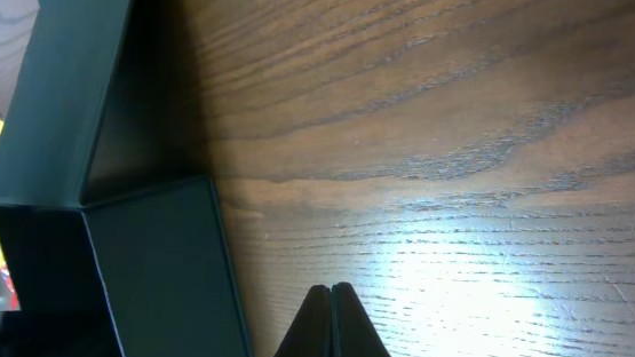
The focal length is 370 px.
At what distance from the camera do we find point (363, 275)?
0.633 ft

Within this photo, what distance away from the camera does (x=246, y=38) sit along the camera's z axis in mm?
204

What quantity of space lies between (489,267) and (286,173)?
0.112 metres

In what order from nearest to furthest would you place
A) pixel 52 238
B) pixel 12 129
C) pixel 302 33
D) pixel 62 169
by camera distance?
pixel 302 33 → pixel 62 169 → pixel 12 129 → pixel 52 238

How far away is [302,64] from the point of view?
0.185 meters

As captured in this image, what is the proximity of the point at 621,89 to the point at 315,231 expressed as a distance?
0.479ft

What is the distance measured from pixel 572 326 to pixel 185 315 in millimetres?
202

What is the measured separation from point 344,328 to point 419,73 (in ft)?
0.378

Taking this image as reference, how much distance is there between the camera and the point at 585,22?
11.5 centimetres

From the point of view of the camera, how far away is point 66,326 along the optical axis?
0.821 ft

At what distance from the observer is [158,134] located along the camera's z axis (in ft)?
0.906

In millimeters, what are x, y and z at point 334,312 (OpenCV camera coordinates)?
(4, 27, 76)

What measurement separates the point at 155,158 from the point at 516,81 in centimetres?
25.1

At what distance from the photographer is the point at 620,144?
11.7cm

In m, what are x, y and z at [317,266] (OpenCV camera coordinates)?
(0.000, 0.050, 0.211)

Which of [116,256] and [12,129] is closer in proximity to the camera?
[116,256]

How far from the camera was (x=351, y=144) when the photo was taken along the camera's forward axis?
0.586ft

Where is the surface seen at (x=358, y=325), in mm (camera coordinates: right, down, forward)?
(8, 27, 69)

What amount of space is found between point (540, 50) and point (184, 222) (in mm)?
204

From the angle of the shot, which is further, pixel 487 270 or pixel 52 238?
pixel 52 238

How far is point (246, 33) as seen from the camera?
0.665ft

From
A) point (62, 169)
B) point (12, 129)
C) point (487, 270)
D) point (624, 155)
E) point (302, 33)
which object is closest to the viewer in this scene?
point (624, 155)
